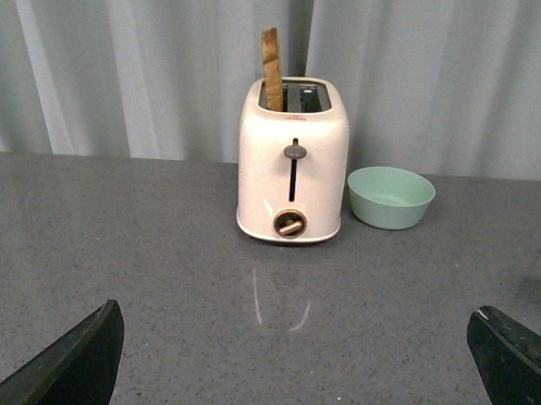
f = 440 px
How far does the hand need to go straight ahead to be even with the cream toaster at pixel x=292, y=160?
(1) 36.9 cm
(2) 17.3 cm
1
Should you shift left or right to be lined up with the cream toaster at pixel x=292, y=160?
(1) left
(2) right
2
